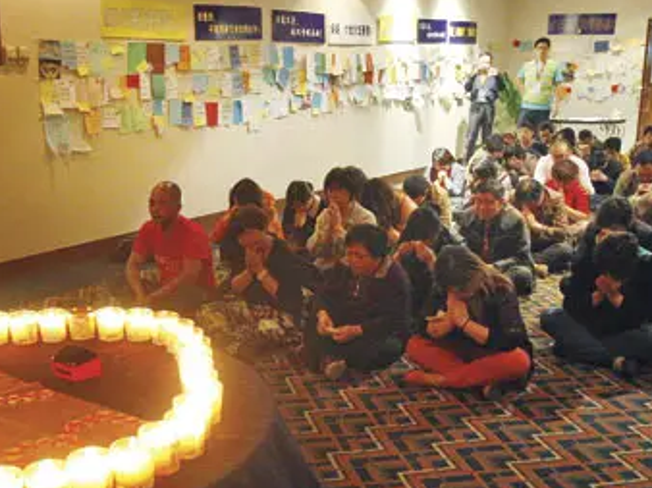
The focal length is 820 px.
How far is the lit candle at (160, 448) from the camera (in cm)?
177.4
